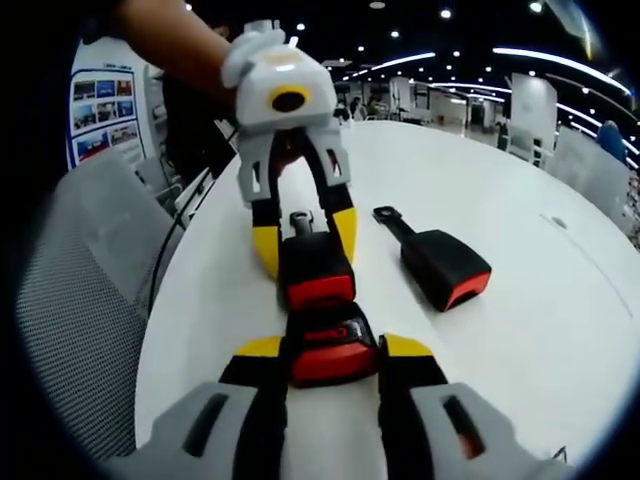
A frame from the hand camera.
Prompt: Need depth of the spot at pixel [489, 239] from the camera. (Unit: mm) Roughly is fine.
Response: 193

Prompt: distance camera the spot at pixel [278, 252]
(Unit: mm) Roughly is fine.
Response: 165

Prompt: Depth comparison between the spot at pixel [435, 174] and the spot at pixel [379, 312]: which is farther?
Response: spot at pixel [435, 174]

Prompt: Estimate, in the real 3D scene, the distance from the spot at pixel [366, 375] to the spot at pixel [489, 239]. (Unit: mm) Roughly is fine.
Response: 208

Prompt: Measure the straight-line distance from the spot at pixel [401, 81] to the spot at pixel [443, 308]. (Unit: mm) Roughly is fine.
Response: 6649

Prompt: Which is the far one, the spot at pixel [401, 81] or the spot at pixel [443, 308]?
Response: spot at pixel [401, 81]

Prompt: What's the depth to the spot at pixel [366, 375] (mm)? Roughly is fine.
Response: 100

